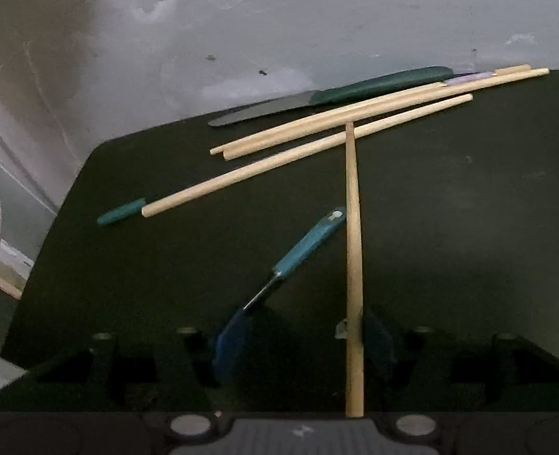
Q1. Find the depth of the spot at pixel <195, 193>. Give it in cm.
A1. About 26.1 cm.

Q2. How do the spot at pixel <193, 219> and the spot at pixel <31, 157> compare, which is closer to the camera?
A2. The spot at pixel <193, 219>.

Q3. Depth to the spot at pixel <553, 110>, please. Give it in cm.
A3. About 18.4 cm.

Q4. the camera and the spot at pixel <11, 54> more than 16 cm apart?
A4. Yes.

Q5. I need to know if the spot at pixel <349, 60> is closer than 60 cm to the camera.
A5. Yes.

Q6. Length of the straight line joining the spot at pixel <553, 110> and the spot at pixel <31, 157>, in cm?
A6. About 55.9 cm.

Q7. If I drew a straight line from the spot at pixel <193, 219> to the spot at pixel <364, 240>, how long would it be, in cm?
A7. About 11.6 cm.

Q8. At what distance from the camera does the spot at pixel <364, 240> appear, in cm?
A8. About 19.2 cm.

